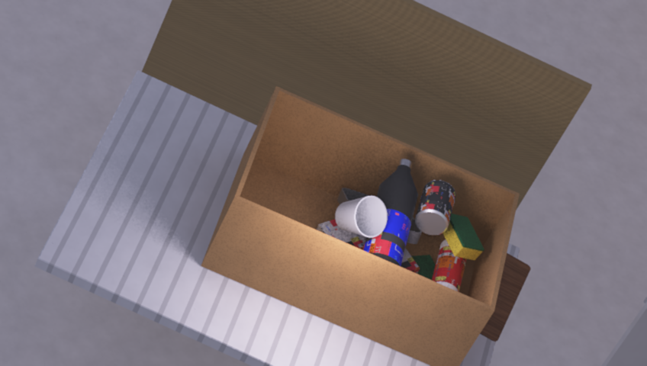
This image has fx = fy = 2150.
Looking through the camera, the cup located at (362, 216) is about 15.3 ft away.
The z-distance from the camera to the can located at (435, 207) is 15.4 ft.
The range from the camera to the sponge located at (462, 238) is 15.6 ft.
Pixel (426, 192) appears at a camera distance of 15.6 ft.
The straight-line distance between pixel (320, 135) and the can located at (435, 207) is 1.1 ft.
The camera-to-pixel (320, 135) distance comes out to 15.9 ft.
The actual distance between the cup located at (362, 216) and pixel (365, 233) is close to 0.2 ft.
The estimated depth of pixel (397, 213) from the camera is 15.3 ft.
